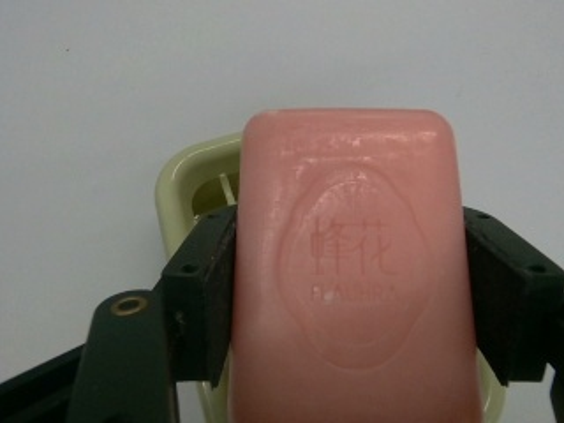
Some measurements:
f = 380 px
Input: What's the distance between the point at (x=480, y=104) and the pale yellow-green soap dish located at (x=180, y=180) (centimetres)? Write can't see it for anything that's not in the picture.
Output: About 15.5 cm.
Input: Need the farther of the point at (x=111, y=131) and the pink soap bar located at (x=353, y=265) from the camera. Write can't see it for anything that's not in the picture.
Output: The point at (x=111, y=131).
